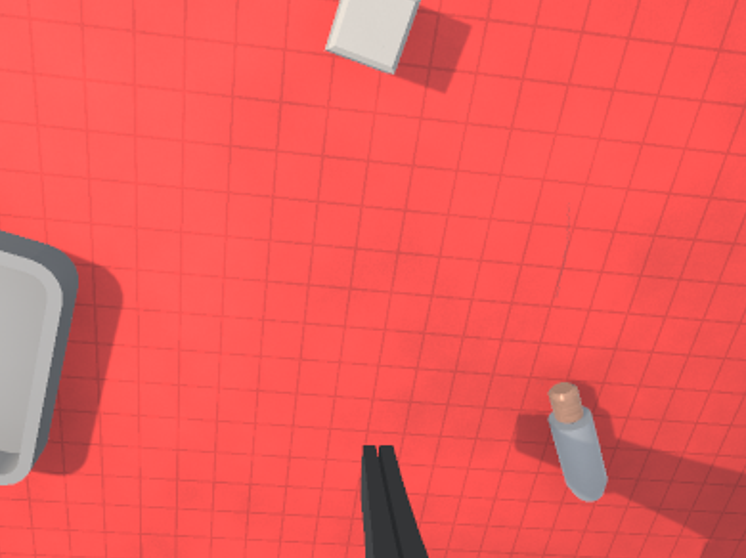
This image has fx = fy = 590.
[request] How far does the spot at (x=104, y=314) sit from the gripper fingertips? I need it in cm.
[reply] Approx. 11.1cm.
[request] How far does the plug sit from the gripper fingertips? I need it in cm.
[reply] Approx. 10.0cm.
[request] How far does the cube sit from the gripper fingertips? I need it in cm.
[reply] Approx. 12.0cm.
